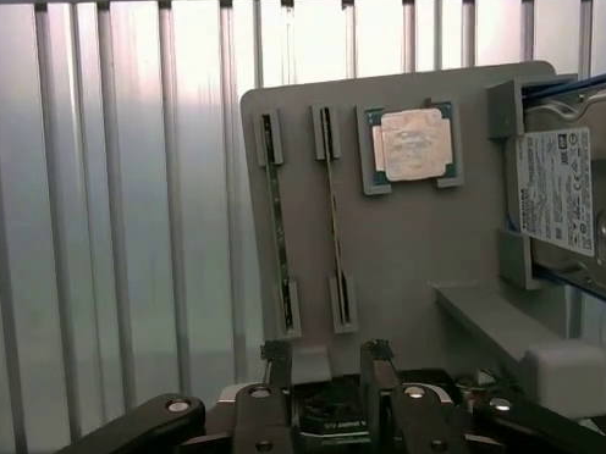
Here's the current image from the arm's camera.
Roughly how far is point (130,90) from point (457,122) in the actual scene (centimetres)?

approximately 21.4 cm

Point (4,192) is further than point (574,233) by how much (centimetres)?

approximately 7.9 cm

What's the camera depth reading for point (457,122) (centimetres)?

approximately 30.1 cm

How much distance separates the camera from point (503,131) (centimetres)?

approximately 29.4 cm

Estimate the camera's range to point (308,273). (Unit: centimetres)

approximately 32.2 cm

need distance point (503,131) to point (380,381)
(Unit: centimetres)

approximately 22.7 cm

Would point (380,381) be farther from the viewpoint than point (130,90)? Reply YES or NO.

NO

